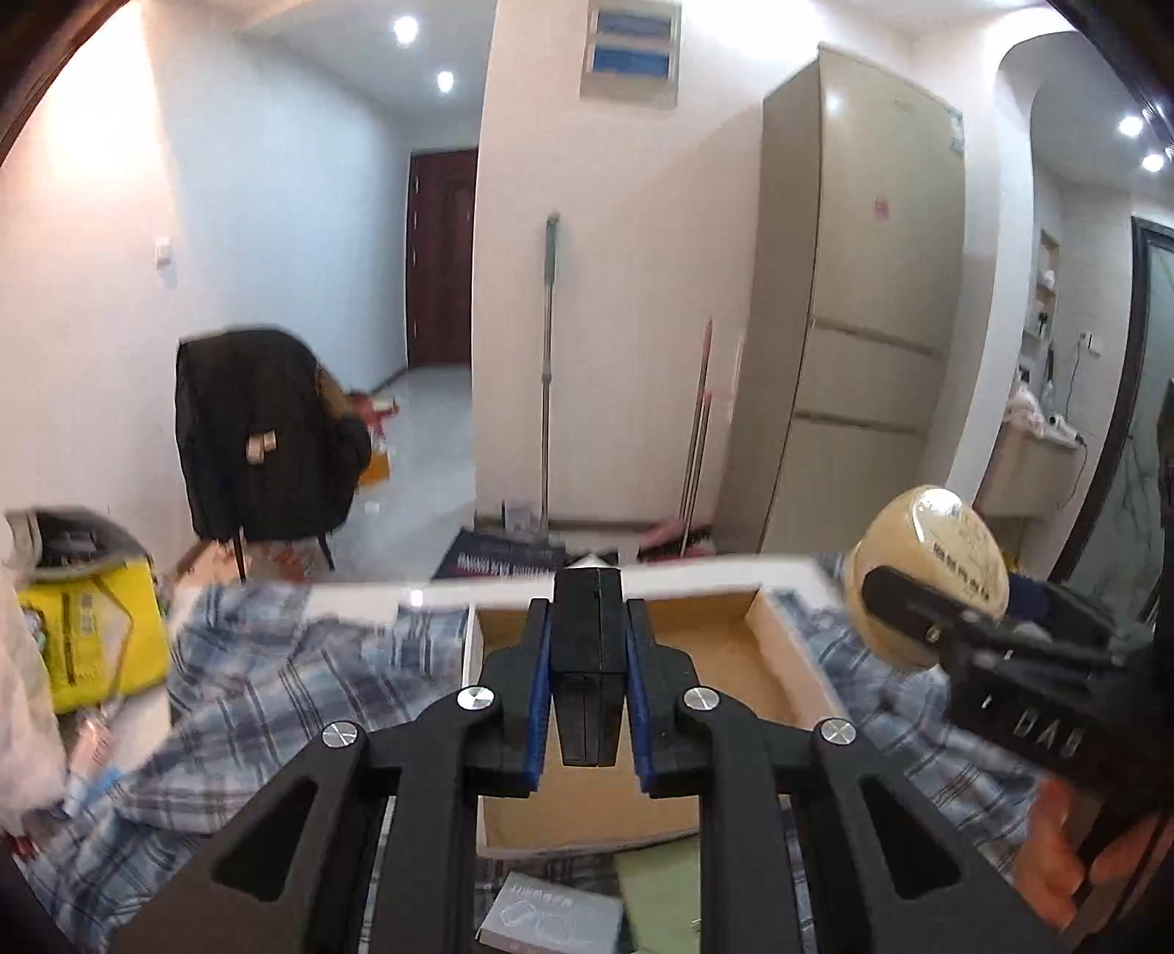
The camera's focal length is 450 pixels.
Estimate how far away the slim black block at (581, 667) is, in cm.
9.2
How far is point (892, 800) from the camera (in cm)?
4.4
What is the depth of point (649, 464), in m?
1.666
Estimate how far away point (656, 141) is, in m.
1.132
